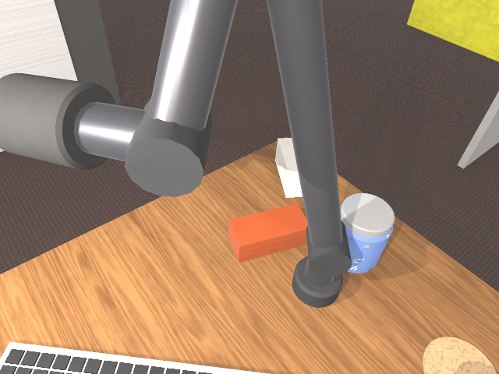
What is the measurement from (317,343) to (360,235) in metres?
0.153

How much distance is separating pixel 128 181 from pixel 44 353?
49.15 inches

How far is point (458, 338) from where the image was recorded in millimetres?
515

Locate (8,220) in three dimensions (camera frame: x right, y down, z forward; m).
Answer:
(-0.924, 0.127, 1.486)

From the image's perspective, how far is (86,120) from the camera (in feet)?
0.906

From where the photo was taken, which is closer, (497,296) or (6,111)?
(6,111)

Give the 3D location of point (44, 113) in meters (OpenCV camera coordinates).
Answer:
(-0.144, -0.052, 0.271)

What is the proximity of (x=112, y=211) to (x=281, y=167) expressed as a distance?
103.7cm

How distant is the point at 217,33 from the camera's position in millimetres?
236

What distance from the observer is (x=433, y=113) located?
2.153 metres

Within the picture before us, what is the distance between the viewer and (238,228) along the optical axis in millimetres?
581

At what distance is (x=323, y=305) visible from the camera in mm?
535

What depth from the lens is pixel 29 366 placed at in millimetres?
456

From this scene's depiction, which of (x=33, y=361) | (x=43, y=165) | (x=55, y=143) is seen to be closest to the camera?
(x=55, y=143)

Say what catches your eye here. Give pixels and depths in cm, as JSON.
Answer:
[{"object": "jar", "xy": [366, 229], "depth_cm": 51.6}]

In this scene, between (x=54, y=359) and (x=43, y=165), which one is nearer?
(x=54, y=359)

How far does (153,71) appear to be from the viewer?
2.345m

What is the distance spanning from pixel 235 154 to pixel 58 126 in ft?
5.118
